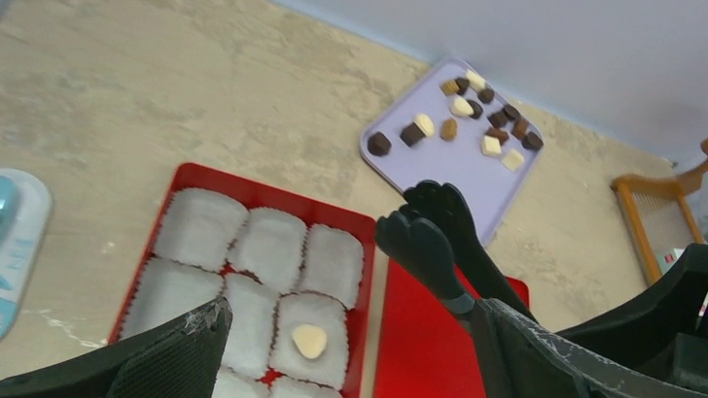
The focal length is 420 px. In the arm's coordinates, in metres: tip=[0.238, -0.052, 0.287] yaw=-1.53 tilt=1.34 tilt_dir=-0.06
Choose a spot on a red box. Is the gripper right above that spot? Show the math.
Red box: at (256, 194)
Spot straight below the gripper: (251, 397)
Gap right in the picture ≈ -0.025 m
Gap up in the picture ≈ 0.185 m
Picture right, in the arm's axes = (cos(yaw), sin(yaw)) = (cos(-1.53), sin(-1.53)) = (0.041, -0.999)
Picture up, in the arm's axes = (-sin(yaw), cos(yaw)) = (0.999, 0.041)
Move = gap right × picture right + gap up × picture up = -0.025 × (0.041, -0.999) + 0.185 × (0.999, 0.041) = (0.184, 0.033) m
Target = tip + move = (0.238, -0.052) + (0.184, 0.033) = (0.422, -0.019) m
Distance to move = √(0.184² + 0.033²) = 0.187 m
Lined up (within 0.02 m)? 0.187 ≥ 0.02, so no
